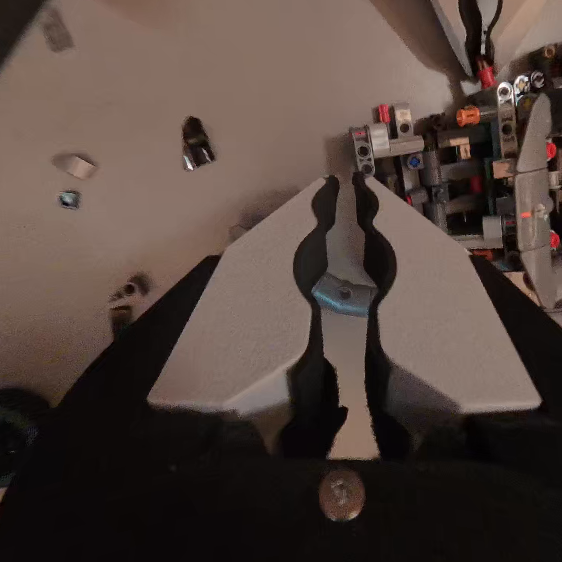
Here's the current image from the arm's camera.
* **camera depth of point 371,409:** 0.229 m
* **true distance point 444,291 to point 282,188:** 0.125 m
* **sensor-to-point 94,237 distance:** 0.202 m
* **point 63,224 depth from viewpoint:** 0.201 m
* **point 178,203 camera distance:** 0.196 m
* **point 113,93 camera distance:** 0.181 m
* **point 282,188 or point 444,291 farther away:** Point 282,188
